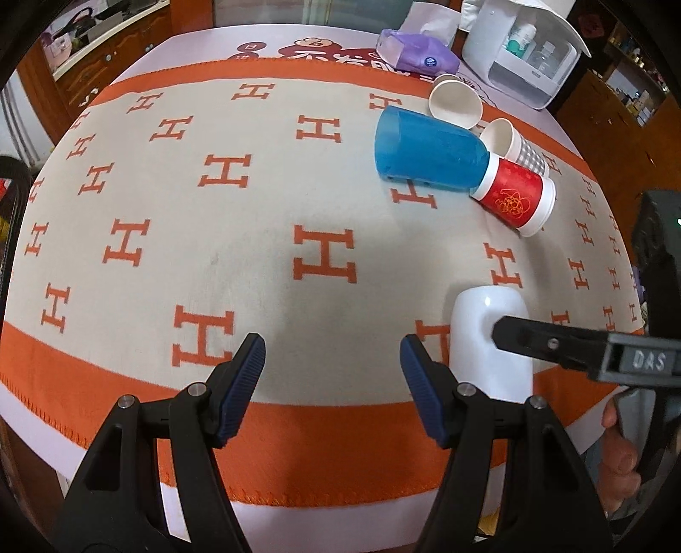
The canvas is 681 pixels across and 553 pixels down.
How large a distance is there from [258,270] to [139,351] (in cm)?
11.2

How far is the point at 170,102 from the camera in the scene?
0.822 ft

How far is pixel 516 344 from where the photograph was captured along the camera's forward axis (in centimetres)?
10.8

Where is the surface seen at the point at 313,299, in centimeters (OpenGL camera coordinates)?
(-1.4, -2.2, -18.1)

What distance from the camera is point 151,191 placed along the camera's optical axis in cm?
19.5

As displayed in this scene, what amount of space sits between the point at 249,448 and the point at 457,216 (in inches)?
10.32

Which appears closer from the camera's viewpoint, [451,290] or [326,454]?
[326,454]

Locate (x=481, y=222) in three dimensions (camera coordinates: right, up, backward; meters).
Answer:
(0.151, 0.047, -0.236)

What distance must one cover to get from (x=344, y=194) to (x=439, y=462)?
234 millimetres

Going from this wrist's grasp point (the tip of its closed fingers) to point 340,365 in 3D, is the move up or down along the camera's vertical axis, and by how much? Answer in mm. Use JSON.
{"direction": "down", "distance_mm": 30}

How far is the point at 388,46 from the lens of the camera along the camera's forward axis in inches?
13.46

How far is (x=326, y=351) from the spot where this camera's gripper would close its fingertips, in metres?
0.04

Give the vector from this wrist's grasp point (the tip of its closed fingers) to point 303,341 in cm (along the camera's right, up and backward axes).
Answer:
(-2.0, -1.4, -3.8)

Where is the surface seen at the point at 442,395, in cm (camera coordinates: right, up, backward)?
(3.6, -4.2, -7.4)

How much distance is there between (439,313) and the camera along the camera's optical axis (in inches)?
7.49

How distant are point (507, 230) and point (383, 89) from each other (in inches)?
10.25

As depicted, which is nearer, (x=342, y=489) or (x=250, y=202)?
(x=342, y=489)

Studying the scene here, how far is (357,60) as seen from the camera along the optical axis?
353mm

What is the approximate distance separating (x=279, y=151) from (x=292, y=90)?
5.02 inches

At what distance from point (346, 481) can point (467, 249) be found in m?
0.22

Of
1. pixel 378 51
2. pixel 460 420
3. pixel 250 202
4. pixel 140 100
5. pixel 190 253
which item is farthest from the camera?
pixel 378 51

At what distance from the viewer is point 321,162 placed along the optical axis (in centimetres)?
23.1

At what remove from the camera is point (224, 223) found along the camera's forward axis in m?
0.19

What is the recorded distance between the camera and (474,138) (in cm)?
20.4

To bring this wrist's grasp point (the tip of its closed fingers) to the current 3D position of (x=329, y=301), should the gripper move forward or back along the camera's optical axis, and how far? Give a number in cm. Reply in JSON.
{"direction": "forward", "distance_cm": 5.2}

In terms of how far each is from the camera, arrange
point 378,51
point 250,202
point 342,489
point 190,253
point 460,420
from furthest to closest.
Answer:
point 378,51 > point 250,202 > point 190,253 > point 342,489 > point 460,420
